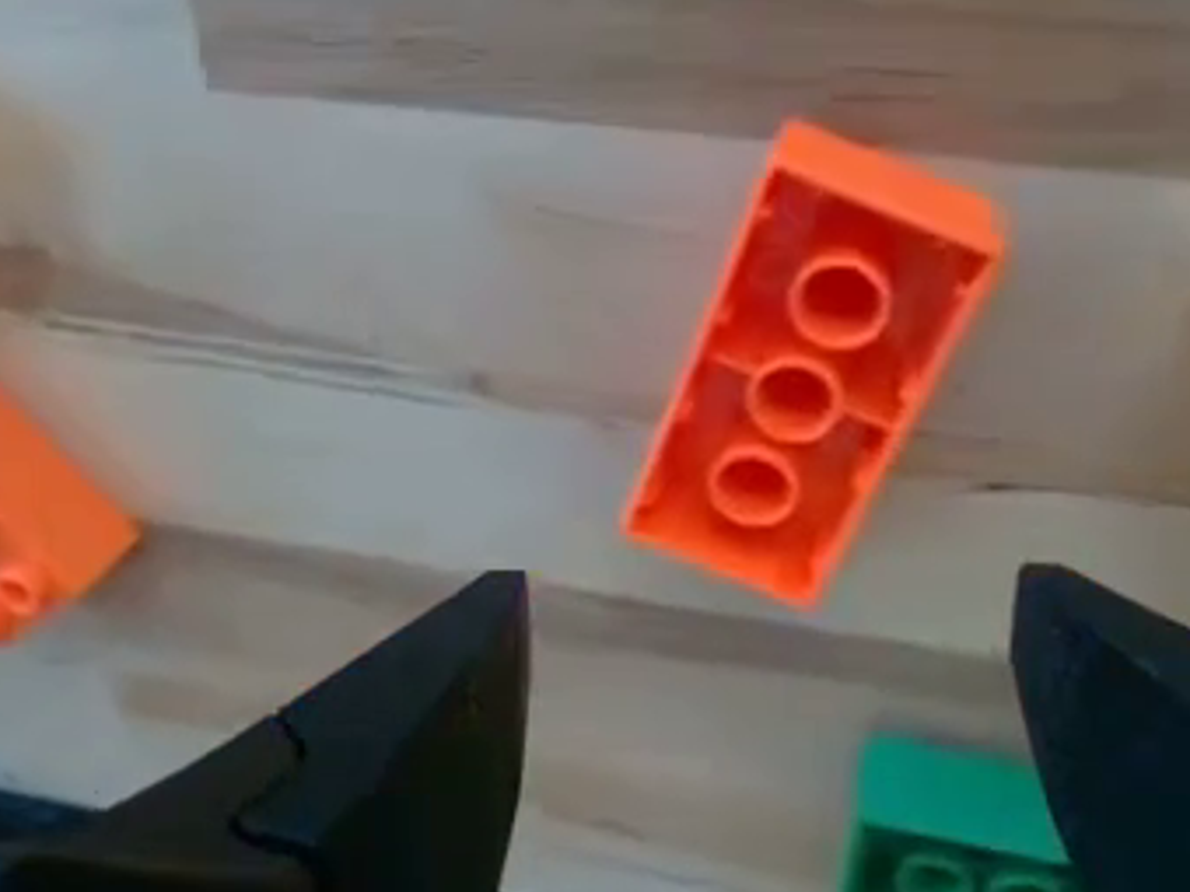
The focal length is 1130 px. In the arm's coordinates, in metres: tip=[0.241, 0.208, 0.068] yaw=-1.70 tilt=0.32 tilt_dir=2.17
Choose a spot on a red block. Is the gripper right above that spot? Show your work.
Red block: pixel (813, 365)
Where the gripper would land: (843, 368)
Offset right in the picture ≈ -0.004 m
Offset up in the picture ≈ 0.001 m
Picture right, in the arm's axes = (cos(yaw), sin(yaw)) = (cos(-1.70), sin(-1.70)) = (-0.129, -0.992)
Picture up, in the arm's axes = (-sin(yaw), cos(yaw)) = (0.992, -0.129)
Move = offset right · picture right + offset up · picture up = -0.004 · (-0.129, -0.992) + 0.001 · (0.992, -0.129) = (0.002, 0.004) m
New position = tip + move = (0.241, 0.208) + (0.002, 0.004) = (0.243, 0.212) m
Distance to move = √(0.002² + 0.004²) = 0.004 m
Lined up (within 0.02 m)? 0.004 < 0.02, so yes
